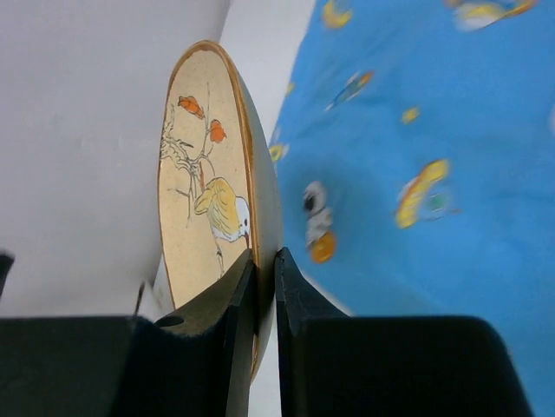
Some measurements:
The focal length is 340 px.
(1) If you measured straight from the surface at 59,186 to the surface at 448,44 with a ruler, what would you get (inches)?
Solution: That's roughly 24.2in.
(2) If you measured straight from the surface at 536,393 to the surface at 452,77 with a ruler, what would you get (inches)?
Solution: That's roughly 8.2in.
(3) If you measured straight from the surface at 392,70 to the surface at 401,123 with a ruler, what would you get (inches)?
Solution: That's roughly 2.1in.
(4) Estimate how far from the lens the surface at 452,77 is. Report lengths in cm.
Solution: The surface at 452,77 sits about 25.1cm away.
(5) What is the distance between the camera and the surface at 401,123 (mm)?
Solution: Roughly 282mm from the viewpoint.
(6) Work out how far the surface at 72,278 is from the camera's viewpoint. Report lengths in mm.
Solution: Close to 665mm.
